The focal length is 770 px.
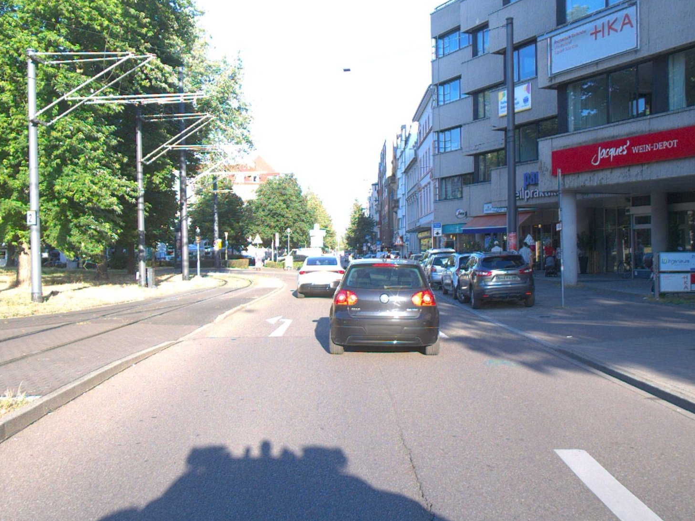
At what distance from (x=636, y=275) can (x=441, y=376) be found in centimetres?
2687

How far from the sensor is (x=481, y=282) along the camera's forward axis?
22299 millimetres

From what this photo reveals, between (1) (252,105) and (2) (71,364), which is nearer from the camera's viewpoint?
(2) (71,364)

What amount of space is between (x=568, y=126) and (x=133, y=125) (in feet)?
69.0

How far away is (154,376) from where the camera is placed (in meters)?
9.97

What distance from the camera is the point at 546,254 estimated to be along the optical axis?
1578 inches

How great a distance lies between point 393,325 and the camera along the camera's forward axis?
11249 millimetres

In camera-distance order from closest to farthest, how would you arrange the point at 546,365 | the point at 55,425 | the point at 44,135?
the point at 55,425
the point at 546,365
the point at 44,135

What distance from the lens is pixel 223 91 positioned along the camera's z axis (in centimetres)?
6038

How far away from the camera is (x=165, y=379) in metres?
9.85

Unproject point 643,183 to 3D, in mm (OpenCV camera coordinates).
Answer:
(10458, -2600, 27686)

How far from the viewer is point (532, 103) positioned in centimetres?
3833

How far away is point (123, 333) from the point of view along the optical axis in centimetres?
1525

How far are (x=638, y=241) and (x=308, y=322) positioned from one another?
2770cm

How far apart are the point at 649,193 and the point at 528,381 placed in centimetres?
2591

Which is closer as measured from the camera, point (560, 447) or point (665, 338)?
point (560, 447)

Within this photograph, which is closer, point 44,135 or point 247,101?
point 44,135

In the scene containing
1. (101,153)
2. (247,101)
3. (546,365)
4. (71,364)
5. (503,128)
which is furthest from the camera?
(247,101)

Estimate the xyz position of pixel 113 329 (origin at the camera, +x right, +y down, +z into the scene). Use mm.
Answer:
(-4877, 1383, 15960)

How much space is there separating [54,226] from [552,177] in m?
18.4

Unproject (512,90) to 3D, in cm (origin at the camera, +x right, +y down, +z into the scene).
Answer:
(760, -750, 3591)

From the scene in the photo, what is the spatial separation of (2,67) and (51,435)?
19631 mm

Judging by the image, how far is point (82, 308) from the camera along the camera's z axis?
22265 millimetres
